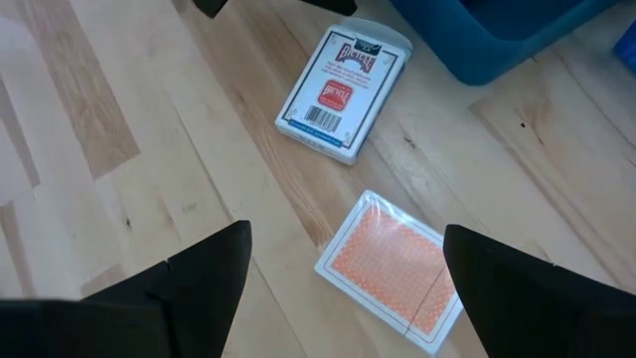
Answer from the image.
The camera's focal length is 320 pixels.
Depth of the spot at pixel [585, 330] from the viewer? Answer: 2.2 inches
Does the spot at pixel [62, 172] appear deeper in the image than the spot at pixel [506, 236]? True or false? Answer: true
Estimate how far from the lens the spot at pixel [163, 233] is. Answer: 10.0 inches
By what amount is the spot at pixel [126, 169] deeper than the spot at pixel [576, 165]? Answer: 1.7 inches
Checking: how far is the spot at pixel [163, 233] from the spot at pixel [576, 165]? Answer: 12.3 inches
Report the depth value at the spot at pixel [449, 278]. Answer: 8.0 inches
